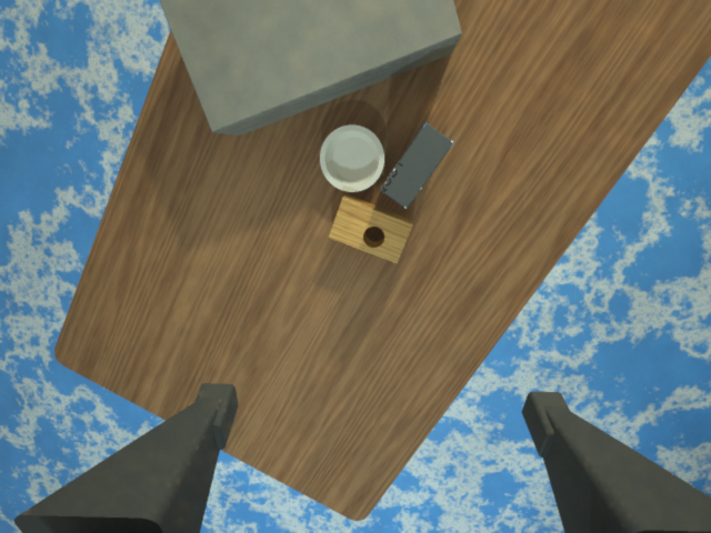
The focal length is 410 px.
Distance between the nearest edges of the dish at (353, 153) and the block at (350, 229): 0.5 centimeters
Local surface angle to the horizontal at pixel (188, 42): 0°
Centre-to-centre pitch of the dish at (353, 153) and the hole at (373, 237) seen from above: 7.3 centimeters
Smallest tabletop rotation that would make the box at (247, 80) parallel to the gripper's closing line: 20°
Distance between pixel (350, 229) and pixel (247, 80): 15.0 centimeters
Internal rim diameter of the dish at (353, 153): 5.0 centimeters
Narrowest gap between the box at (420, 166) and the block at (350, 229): 1.7 centimeters
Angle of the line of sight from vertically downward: 16°
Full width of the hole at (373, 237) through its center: 2.0 centimeters
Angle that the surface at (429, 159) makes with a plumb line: 90°
